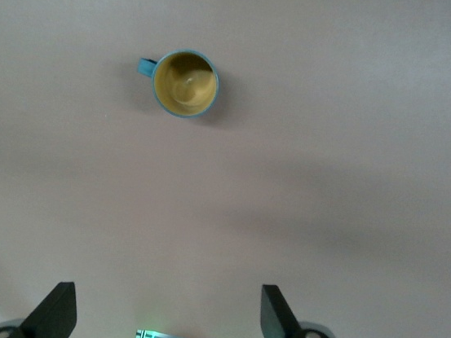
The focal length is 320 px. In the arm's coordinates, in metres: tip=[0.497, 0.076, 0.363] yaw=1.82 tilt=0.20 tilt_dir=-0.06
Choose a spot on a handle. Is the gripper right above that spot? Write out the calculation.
Handle: at (145, 67)
Going straight down, the gripper lands at: (197, 144)
Offset right in the picture ≈ -0.065 m
Offset up in the picture ≈ 0.118 m
Picture right, in the arm's axes = (cos(yaw), sin(yaw)) = (cos(1.82), sin(1.82)) = (-0.247, 0.969)
Picture up, in the arm's axes = (-sin(yaw), cos(yaw)) = (-0.969, -0.247)
Move = offset right × picture right + offset up × picture up = -0.065 × (-0.247, 0.969) + 0.118 × (-0.969, -0.247) = (-0.098, -0.092) m
Goal = tip + move = (0.497, 0.076) + (-0.098, -0.092) = (0.399, -0.016) m
Length of the move = √((-0.098)² + (-0.092)²) = 0.134 m
Lined up (within 0.02 m)? 0.134 ≥ 0.02, so no
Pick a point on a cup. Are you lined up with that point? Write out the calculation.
Cup: at (185, 79)
Going straight down, the gripper lands at: (197, 144)
Offset right in the picture ≈ -0.017 m
Offset up in the picture ≈ 0.101 m
Picture right, in the arm's axes = (cos(yaw), sin(yaw)) = (cos(1.82), sin(1.82)) = (-0.247, 0.969)
Picture up, in the arm's axes = (-sin(yaw), cos(yaw)) = (-0.969, -0.247)
Move = offset right × picture right + offset up × picture up = -0.017 × (-0.247, 0.969) + 0.101 × (-0.969, -0.247) = (-0.094, -0.041) m
Goal = tip + move = (0.497, 0.076) + (-0.094, -0.041) = (0.403, 0.035) m
Length of the move = √((-0.094)² + (-0.041)²) = 0.103 m
Lined up (within 0.02 m)? 0.103 ≥ 0.02, so no
